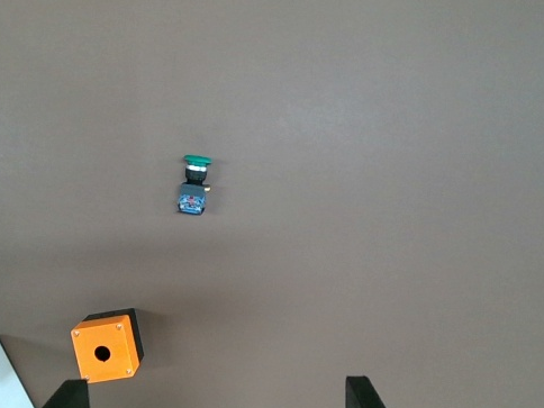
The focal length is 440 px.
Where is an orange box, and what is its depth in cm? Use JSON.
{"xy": [107, 342], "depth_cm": 58.2}
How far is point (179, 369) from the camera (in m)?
0.653
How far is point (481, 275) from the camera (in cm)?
63.3
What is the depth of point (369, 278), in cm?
63.3
